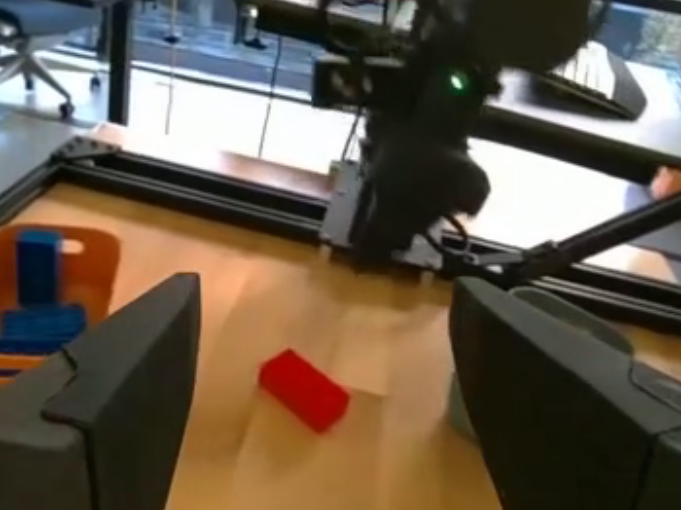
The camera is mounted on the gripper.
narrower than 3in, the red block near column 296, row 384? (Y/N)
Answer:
Y
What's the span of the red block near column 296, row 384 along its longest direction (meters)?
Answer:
0.067m
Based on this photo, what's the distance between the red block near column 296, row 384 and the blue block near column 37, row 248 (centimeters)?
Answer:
22.8cm
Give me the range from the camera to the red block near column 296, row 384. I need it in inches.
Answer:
18.5in
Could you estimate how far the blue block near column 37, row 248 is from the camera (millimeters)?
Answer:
496mm
